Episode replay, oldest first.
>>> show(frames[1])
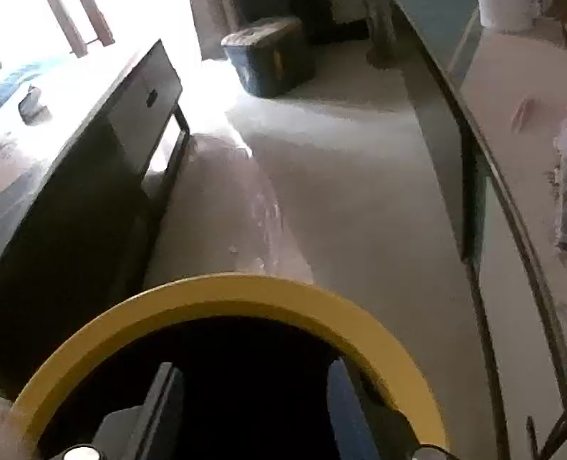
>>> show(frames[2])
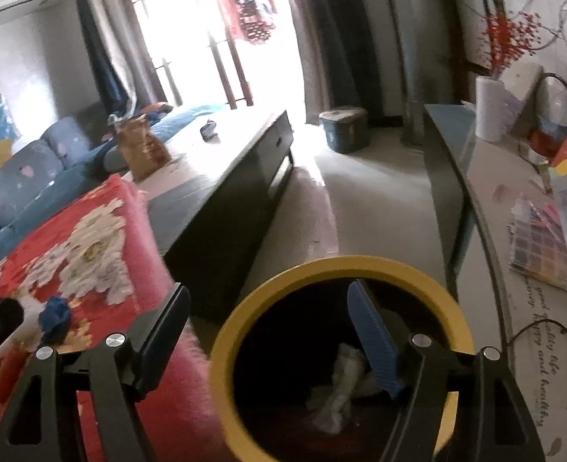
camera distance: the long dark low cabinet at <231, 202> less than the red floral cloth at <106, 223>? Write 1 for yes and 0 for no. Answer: 0
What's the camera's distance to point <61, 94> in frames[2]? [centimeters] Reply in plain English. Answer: The distance from the camera to point <61, 94> in frames[2] is 204.2cm.
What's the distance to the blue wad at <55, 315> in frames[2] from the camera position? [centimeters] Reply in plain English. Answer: Judging by eye, the blue wad at <55, 315> in frames[2] is 23.4cm from the camera.
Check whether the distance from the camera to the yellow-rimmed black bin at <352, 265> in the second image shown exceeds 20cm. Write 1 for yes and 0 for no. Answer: 1
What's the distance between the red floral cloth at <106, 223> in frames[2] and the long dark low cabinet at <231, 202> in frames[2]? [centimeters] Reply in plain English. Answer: In the real scene, the red floral cloth at <106, 223> in frames[2] and the long dark low cabinet at <231, 202> in frames[2] are separated by 49.9cm, point to point.
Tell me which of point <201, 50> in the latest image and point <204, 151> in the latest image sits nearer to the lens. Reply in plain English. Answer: For point <201, 50> in the latest image versus point <204, 151> in the latest image, closer to the camera is point <204, 151> in the latest image.
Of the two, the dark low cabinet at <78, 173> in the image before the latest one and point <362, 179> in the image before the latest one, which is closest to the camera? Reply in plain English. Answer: Weighing the dark low cabinet at <78, 173> in the image before the latest one against point <362, 179> in the image before the latest one for camera distance, the nearer is the dark low cabinet at <78, 173> in the image before the latest one.
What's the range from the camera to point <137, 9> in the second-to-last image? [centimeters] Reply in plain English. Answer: The photo places point <137, 9> in the second-to-last image at a depth of 231.5cm.
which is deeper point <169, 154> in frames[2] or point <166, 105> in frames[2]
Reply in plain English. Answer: Checking point <169, 154> in frames[2] against point <166, 105> in frames[2], the farther from the camera turns out to be point <166, 105> in frames[2].
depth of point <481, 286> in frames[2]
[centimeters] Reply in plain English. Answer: The camera sees point <481, 286> in frames[2] at a depth of 41.1cm.
